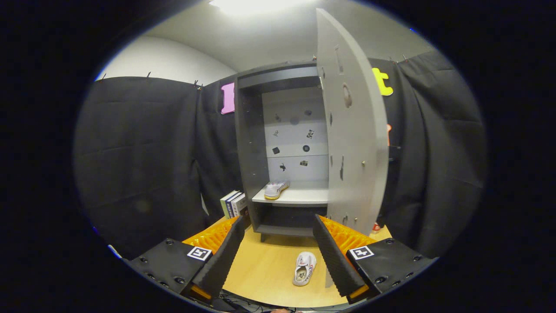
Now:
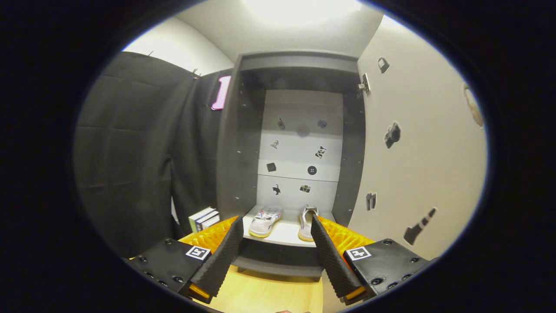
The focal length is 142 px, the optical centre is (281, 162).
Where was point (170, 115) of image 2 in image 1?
[187, 124]
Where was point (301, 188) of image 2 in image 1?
[301, 163]
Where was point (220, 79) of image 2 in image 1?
[222, 87]
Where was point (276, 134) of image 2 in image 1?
[275, 125]
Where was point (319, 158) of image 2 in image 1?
[310, 138]
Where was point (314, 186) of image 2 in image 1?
[310, 160]
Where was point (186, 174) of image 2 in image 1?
[211, 168]
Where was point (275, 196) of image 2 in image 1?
[282, 172]
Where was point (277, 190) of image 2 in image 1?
[283, 167]
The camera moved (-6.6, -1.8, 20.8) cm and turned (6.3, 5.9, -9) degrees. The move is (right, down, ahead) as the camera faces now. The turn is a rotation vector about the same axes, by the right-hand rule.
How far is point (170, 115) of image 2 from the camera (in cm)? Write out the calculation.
In image 1: (187, 124)
Lens distortion: too large to triangulate
Estimated depth ≈ 68.7 cm
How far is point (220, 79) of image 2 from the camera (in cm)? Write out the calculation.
In image 1: (222, 87)
Lens distortion: too large to triangulate
Estimated depth ≈ 76.7 cm
